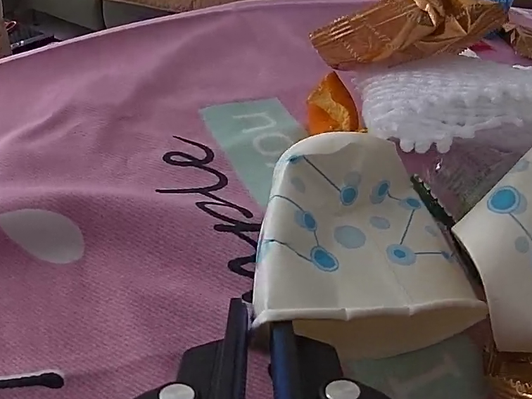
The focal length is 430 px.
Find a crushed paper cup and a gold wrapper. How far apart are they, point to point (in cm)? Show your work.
Crushed paper cup: at (357, 264), depth: about 13.3 cm
Gold wrapper: at (427, 19), depth: about 21.6 cm
Offset in the image plane: about 13.7 cm
Depth offset = 21.6 - 13.3 = 8.3 cm
Distance = sqrt(offset in the image plane^2 + depth offset^2) = sqrt(13.7^2 + 8.3^2) = 16.0 cm
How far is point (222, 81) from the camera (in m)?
0.278
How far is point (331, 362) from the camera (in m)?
0.093
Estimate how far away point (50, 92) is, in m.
0.261
